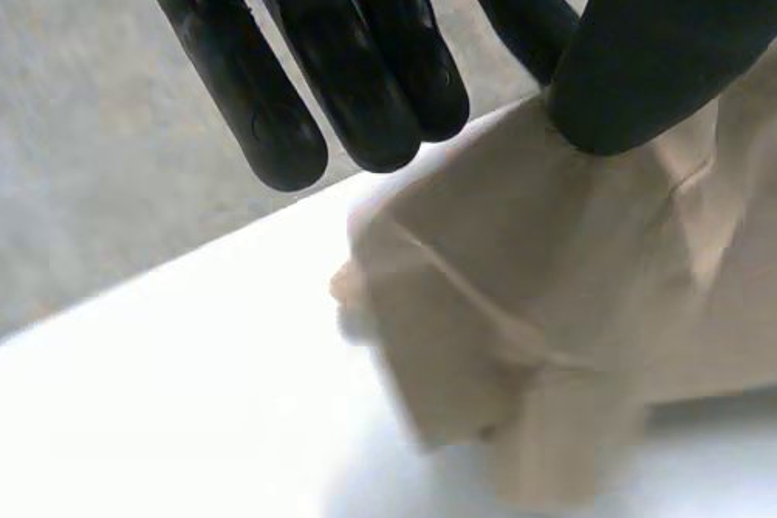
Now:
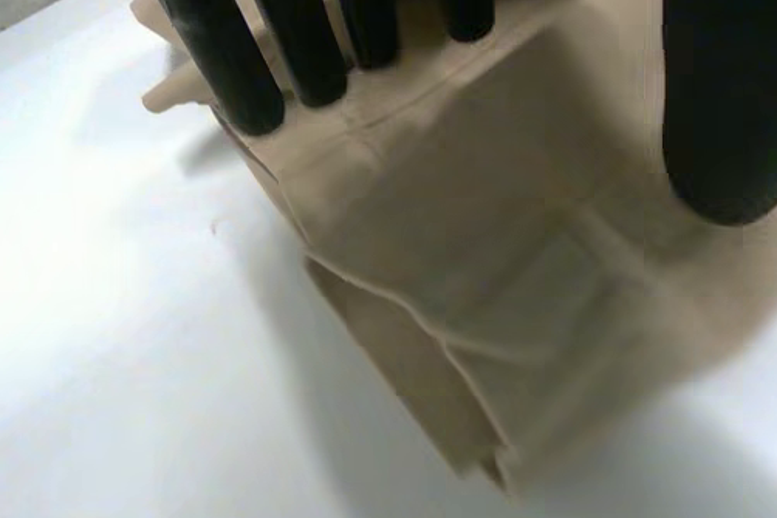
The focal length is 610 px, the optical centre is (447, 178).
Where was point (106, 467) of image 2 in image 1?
out of view
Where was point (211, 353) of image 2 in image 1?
out of view
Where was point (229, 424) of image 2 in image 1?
out of view
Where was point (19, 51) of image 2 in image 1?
[289, 241]
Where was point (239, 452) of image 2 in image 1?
out of view
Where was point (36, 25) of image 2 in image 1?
[303, 214]
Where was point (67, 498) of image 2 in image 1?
out of view
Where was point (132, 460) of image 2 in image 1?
out of view
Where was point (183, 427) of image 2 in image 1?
out of view
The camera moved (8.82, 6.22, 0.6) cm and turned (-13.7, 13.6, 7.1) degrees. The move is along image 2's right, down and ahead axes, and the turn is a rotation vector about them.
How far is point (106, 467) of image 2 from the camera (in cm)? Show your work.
In image 1: out of view, so can't triangulate
Depth ≈ 27.5 cm
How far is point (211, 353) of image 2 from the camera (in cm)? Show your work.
In image 1: out of view, so can't triangulate
Depth ≈ 30.0 cm
